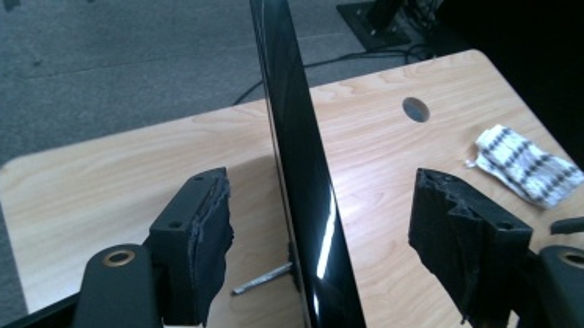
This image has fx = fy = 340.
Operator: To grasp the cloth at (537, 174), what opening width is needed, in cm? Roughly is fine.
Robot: around 7 cm
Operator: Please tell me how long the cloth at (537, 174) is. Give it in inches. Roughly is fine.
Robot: around 6 in
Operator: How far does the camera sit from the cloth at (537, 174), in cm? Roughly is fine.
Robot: around 51 cm
